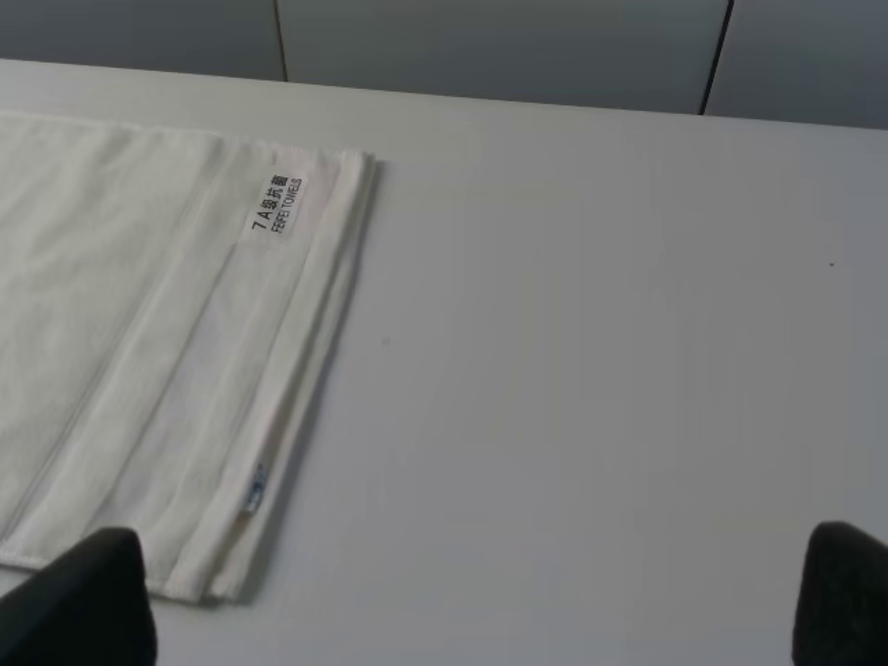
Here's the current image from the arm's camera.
How much jaw opening does the small tag at (275, 211) require? No need to be exact. Write numbers in words. Answer: Three centimetres
The small tag at (275, 211) is how far from the cloth at (176, 264)? No need to be exact. Write numbers in words. Answer: Seven centimetres
What's the distance to the small tag at (275, 211) from the camera position? No need to be exact. Write numbers in words. Answer: Fifty-five centimetres
How far is the cloth at (176, 264) from where the picture was taken? No need to be exact. Write numbers in words. Answer: Fifty-one centimetres
